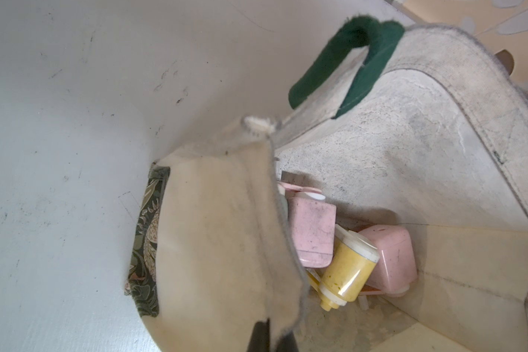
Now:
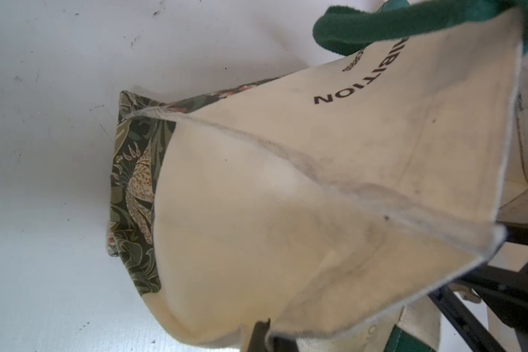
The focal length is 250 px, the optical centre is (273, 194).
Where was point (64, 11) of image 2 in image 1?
[103, 114]
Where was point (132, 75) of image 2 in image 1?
[154, 162]
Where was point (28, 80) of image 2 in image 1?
[73, 177]
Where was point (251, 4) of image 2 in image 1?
[271, 73]
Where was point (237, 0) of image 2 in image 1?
[257, 72]
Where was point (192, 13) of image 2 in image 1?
[212, 94]
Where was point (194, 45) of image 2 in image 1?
[212, 124]
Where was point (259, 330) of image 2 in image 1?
on the gripper
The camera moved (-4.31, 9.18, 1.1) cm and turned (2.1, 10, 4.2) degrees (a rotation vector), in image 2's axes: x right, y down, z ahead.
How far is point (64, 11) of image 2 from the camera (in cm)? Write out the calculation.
In image 1: (103, 114)
Lens distortion: small, but non-square pixels can throw off triangulation
Estimated depth ≈ 21.1 cm
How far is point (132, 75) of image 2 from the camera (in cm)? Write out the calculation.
In image 1: (154, 162)
Lens distortion: small, but non-square pixels can throw off triangulation
Estimated depth ≈ 23.3 cm
